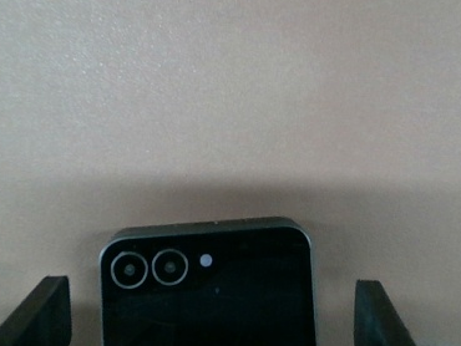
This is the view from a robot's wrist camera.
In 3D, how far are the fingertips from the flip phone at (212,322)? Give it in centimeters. 1.3 cm
